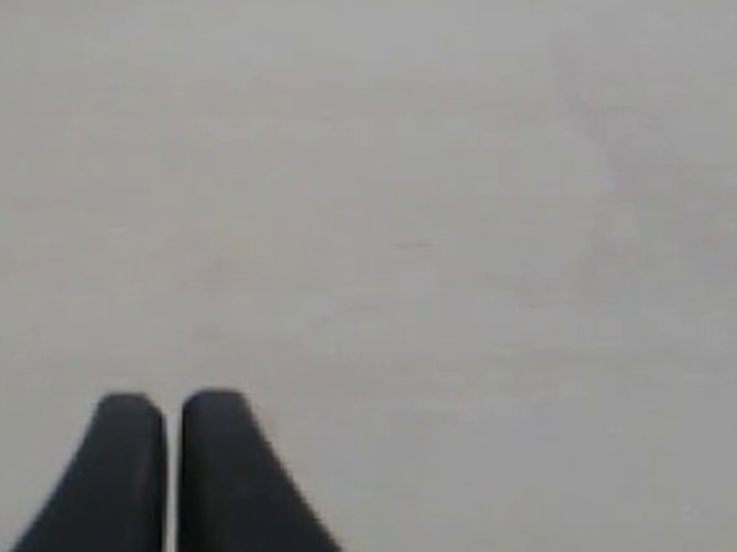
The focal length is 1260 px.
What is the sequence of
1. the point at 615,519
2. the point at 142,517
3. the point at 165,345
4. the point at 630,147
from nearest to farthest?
the point at 142,517 < the point at 615,519 < the point at 165,345 < the point at 630,147

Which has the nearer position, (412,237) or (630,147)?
(412,237)

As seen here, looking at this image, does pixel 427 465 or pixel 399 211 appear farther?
pixel 399 211

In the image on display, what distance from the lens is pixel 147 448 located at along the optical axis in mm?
104

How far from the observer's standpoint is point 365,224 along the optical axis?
0.413 m

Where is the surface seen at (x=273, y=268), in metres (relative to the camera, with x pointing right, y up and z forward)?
(-0.029, 0.002, 0.396)

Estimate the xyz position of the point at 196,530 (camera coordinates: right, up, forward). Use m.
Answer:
(-0.013, -0.019, 0.094)

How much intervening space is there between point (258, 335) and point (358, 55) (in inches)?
6.20

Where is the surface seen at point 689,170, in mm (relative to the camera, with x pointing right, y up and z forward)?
(105, 36, 438)

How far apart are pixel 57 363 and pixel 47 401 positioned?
1.5 cm

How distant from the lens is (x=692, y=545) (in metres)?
0.326

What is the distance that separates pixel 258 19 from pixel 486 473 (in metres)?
0.242

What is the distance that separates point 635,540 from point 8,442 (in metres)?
0.162

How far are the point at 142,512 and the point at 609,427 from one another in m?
0.272

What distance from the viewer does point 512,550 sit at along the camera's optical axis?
322mm

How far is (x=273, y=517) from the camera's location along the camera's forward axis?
94 millimetres

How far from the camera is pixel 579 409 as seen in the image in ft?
1.171

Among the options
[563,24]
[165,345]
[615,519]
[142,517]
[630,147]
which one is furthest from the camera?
[563,24]

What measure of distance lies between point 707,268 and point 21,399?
8.15 inches

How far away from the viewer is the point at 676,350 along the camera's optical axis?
0.376m

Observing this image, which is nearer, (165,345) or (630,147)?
(165,345)

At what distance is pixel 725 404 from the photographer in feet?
1.183

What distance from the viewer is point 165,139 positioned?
0.447 meters
